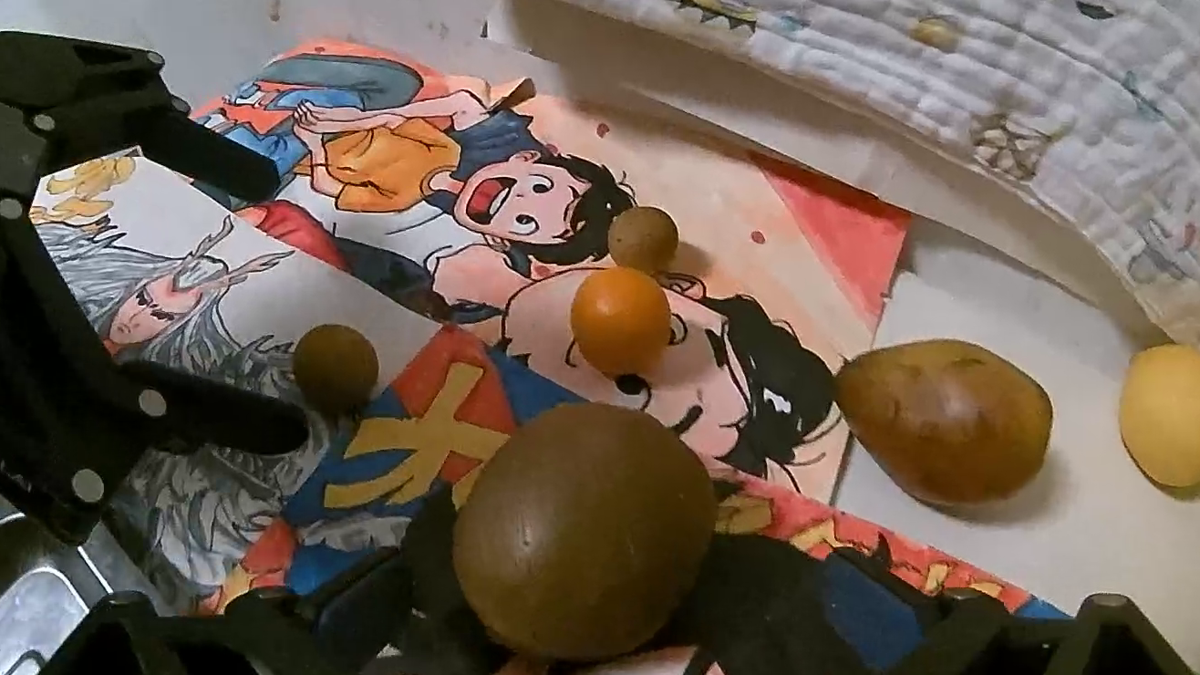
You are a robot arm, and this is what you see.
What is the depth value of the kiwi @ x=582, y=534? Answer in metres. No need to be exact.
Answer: The camera is 0.14 m from the kiwi @ x=582, y=534.
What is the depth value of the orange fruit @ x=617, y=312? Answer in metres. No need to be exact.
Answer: The camera is 0.21 m from the orange fruit @ x=617, y=312.
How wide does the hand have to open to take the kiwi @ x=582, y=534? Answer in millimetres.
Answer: Best guess: 54 mm.
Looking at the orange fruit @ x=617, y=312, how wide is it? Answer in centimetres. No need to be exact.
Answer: Approximately 3 cm.
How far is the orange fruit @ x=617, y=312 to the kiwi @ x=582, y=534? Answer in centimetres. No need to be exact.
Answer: My estimate is 9 cm.
